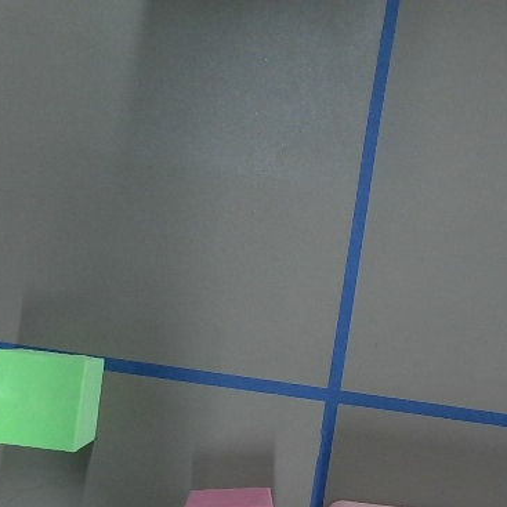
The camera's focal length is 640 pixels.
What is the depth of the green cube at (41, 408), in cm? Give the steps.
Actual span: about 6.1 cm
Edges: (37, 446), (48, 353)
Span in pixels = sqrt((48 - 37)^2 + (446 - 353)^2) = 94 px
Depth = focal length * actual span / span in pixels = 640 * 6.1 / 94 = 41.5 cm
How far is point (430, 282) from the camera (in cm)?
49.5
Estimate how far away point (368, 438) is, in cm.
48.9
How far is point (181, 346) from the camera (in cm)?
48.0
